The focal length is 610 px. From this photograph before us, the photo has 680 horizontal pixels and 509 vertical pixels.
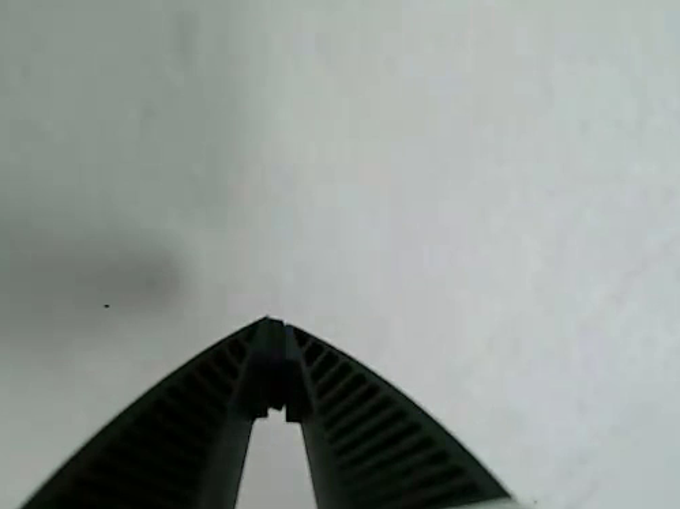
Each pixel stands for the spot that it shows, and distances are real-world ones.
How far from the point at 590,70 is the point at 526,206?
1.22 inches

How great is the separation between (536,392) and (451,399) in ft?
0.074

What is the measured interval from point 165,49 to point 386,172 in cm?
5.2

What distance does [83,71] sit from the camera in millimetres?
121

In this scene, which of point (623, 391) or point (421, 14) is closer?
point (421, 14)

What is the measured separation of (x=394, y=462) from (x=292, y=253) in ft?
0.209

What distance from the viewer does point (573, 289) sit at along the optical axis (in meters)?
0.152

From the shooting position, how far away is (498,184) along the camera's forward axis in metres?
0.138

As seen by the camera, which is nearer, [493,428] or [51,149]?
[51,149]

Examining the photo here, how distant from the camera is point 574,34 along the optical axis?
0.407 feet

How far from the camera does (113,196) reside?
133 millimetres

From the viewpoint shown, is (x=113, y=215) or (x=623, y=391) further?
(x=623, y=391)

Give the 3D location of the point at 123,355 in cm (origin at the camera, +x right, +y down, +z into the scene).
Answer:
(-5.4, 2.5, 15.3)

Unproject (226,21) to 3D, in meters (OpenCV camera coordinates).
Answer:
(-0.022, -0.045, 0.118)

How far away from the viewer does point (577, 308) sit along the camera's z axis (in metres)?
0.155

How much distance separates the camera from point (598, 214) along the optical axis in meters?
0.143

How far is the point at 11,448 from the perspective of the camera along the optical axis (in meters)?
0.164
